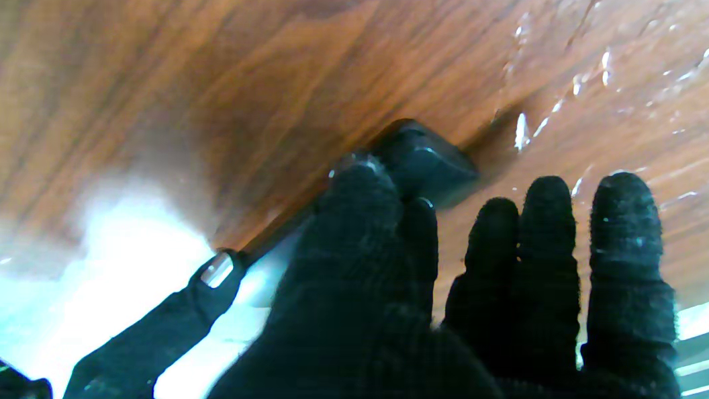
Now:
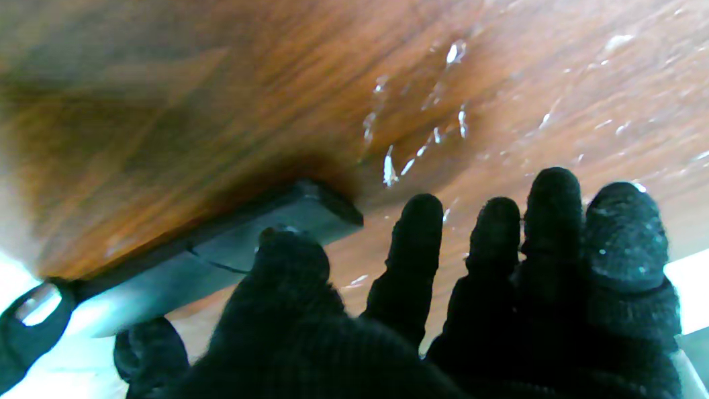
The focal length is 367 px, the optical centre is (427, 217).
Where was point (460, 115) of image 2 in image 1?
[605, 57]
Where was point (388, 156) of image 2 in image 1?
[522, 114]
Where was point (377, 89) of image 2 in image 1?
[518, 32]
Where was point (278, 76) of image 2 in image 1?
[423, 26]
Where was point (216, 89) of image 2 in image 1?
[367, 46]
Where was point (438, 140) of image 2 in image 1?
[576, 92]
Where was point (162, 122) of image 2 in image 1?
[320, 87]
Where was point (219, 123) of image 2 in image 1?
[367, 85]
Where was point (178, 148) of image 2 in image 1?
[330, 114]
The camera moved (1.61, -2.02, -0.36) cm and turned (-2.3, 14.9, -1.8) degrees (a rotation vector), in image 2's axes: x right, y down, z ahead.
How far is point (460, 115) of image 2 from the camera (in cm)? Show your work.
In image 1: (605, 57)
Lens distortion: small
With the camera's turn undone = (605, 57) rotated by (2.3, -14.9, 1.8) degrees = (505, 58)
Shift in y = 58 − 115 = -57 px
Pixels from centre = 58 − 217 = -159 px
Depth = (focal length × move down − pixels from centre × move ahead) ÷ shift = (367 × (-2.02) − (-159) × (-0.36)) ÷ (-57) = (-741.34 − 57.24) ÷ (-57) = -798.58 ÷ (-57) = 14.0 cm
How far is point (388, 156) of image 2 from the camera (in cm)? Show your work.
In image 1: (522, 114)
Lens distortion: small
With the camera's turn undone = (522, 114) rotated by (2.3, -14.9, 1.8) degrees = (428, 103)
Shift in y = 103 − 156 = -53 px
Pixels from centre = 103 − 217 = -114 px
Depth = (focal length × move down − pixels from centre × move ahead) ÷ shift = (367 × (-2.02) − (-114) × (-0.36)) ÷ (-53) = (-741.34 − 41.04) ÷ (-53) = -782.38 ÷ (-53) = 14.8 cm
